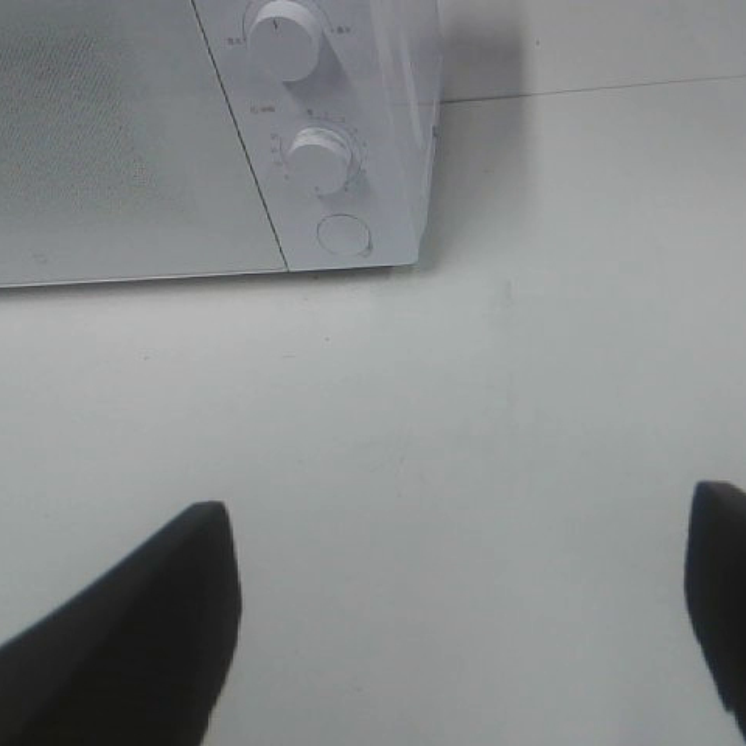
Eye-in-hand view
Operator: In the gripper's camera frame: up or down to point at the microwave located at [135, 139]?
Robot: up
Operator: Is the gripper to the left of the microwave located at [135, 139] in the image? Answer yes or no.
Robot: No.
Operator: What's the approach distance from the fingertips to the microwave located at [135, 139]? I need it in m. Number only.
Robot: 0.377
